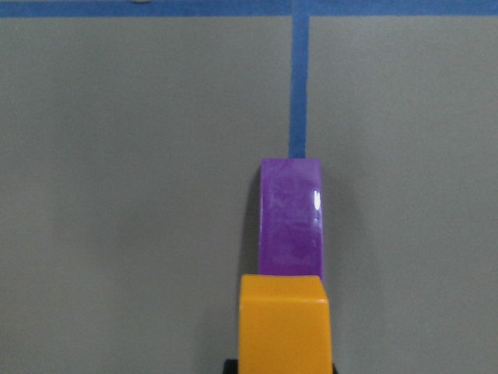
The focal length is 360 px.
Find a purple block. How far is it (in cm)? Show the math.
Location: (291, 226)
Edges: (260, 218), (321, 218)
Size in the image = 321 - 260 = 61 px
Actual size ~ 2.9 cm
Distance from the camera = focal length * actual size / size in the image = 360 * 2.9 / 61 = 17.1 cm
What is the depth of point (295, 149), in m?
0.207
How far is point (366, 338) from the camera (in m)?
0.203
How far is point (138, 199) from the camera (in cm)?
21.2
